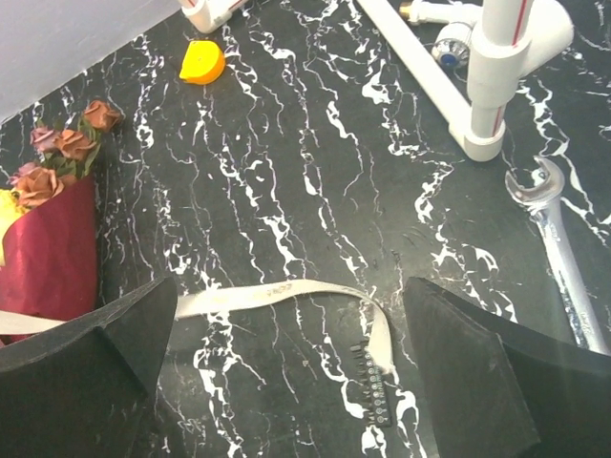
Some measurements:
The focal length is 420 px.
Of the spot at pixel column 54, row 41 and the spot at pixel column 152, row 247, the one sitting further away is the spot at pixel column 54, row 41.
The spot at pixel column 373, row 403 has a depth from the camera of 37.6 centimeters.
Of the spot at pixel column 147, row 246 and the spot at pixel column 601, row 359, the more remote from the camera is the spot at pixel column 147, row 246.
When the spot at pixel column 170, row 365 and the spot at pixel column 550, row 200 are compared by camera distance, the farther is the spot at pixel column 170, row 365.
